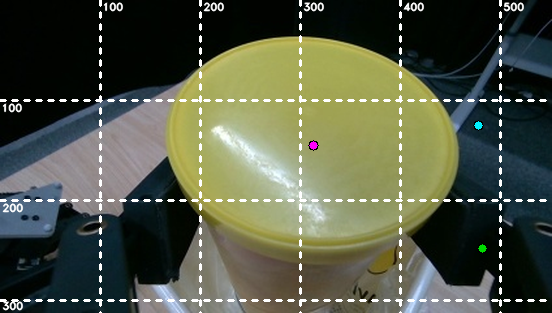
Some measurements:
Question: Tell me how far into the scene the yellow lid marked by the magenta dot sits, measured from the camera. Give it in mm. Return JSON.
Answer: {"answer_mm": 69}

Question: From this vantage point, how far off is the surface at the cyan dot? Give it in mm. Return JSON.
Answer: {"answer_mm": 1406}

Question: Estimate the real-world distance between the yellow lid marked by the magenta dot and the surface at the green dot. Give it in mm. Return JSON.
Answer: {"answer_mm": 51}

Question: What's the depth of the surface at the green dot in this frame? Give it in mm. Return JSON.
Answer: {"answer_mm": 71}

